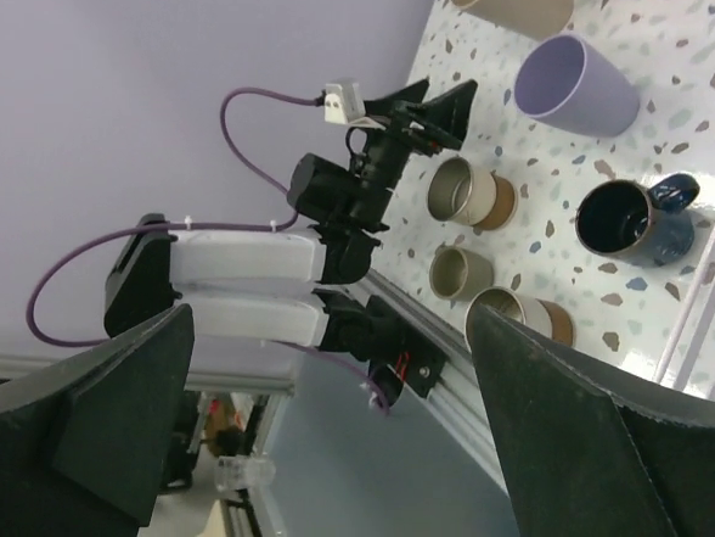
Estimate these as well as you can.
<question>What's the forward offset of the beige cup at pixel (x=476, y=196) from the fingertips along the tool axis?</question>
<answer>Estimated 308 mm.</answer>
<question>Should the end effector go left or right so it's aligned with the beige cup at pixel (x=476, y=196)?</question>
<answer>Right, I think.</answer>
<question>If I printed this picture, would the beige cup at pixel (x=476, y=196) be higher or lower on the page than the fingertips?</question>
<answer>In the picture, the beige cup at pixel (x=476, y=196) appears higher than the fingertips.</answer>
